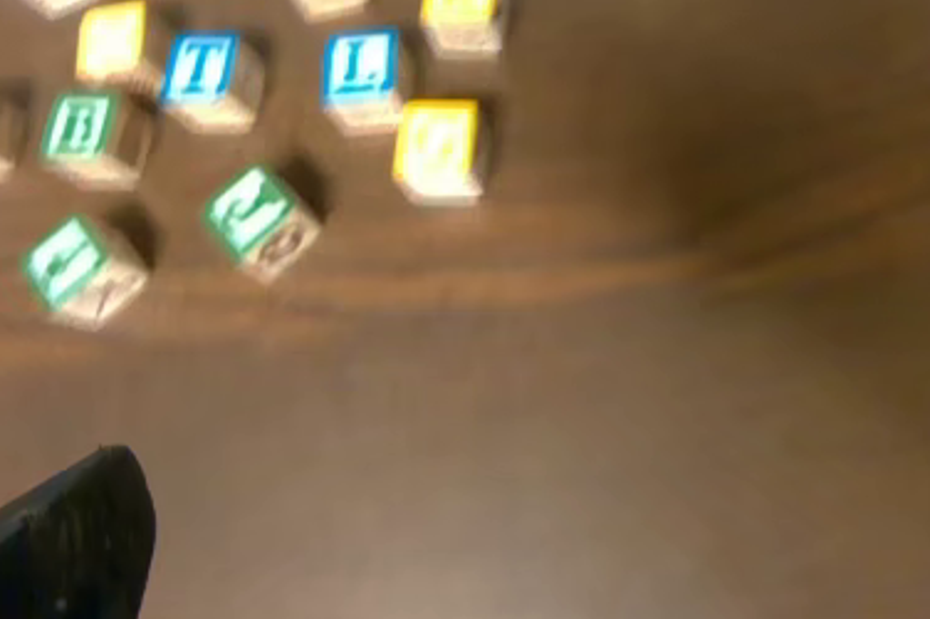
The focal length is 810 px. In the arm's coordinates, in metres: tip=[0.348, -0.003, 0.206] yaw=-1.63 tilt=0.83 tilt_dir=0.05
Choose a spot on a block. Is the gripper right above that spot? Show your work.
Block: pixel (263, 226)
Going straight down, the gripper lands at: (604, 522)
Offset right in the picture: about -0.129 m
Offset up in the picture: about 0.107 m
Picture right, in the arm's axes = (cos(yaw), sin(yaw)) = (cos(-1.63), sin(-1.63)) = (-0.059, -0.998)
Picture up, in the arm's axes = (-sin(yaw), cos(yaw)) = (0.998, -0.059)
Move = offset right * picture right + offset up * picture up = -0.129 * (-0.059, -0.998) + 0.107 * (0.998, -0.059) = (0.114, 0.122) m
New position = tip + move = (0.348, -0.003) + (0.114, 0.122) = (0.462, 0.119) m
Length of the move = sqrt(0.114^2 + 0.122^2) = 0.167 m
Lined up (within 0.02 m)? 0.167 >= 0.02, so no
